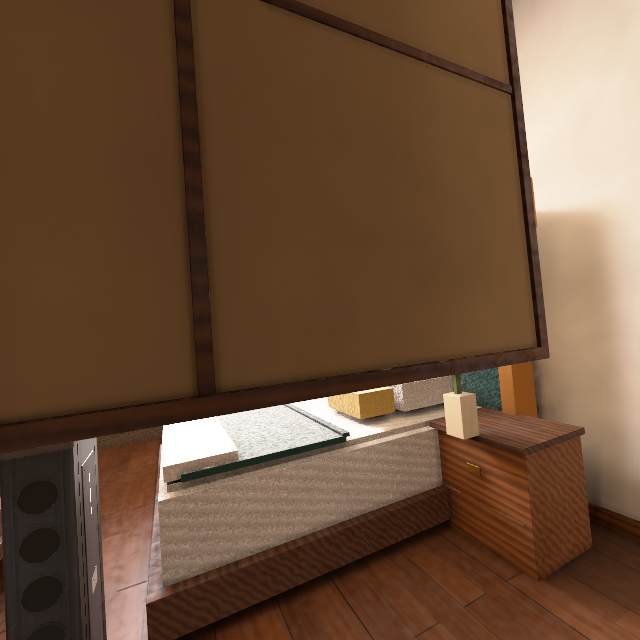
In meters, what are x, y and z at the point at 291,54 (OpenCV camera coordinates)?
(-0.049, -0.453, 0.549)

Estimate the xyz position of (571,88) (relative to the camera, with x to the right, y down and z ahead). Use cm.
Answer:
(125.7, -115.7, 161.0)

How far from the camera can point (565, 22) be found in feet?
5.309

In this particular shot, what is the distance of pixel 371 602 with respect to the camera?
1248mm

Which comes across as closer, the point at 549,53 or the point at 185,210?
the point at 185,210

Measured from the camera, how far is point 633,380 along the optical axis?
4.774 ft

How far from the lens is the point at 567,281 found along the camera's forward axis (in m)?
1.672

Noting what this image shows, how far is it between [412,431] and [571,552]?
787mm

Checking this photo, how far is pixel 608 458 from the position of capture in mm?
1555

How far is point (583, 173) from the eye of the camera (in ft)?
5.197

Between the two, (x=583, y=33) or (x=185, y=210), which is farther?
(x=583, y=33)

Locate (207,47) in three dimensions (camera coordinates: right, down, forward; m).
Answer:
(-0.171, -0.414, 0.489)

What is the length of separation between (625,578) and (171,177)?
2.031 metres

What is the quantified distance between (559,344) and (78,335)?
2064 millimetres

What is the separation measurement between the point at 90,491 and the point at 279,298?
0.589 m

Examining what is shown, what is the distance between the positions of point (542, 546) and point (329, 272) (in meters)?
1.534

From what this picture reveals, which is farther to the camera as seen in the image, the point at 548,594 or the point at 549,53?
the point at 549,53

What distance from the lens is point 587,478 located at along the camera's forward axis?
1639 mm

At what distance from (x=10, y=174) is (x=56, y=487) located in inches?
20.02

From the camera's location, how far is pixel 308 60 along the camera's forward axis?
563mm

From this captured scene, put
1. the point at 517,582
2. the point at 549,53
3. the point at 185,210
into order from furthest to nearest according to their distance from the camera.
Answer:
1. the point at 549,53
2. the point at 517,582
3. the point at 185,210

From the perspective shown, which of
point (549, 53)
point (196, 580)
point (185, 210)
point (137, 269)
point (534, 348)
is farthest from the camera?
point (549, 53)

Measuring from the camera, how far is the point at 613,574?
1.290m
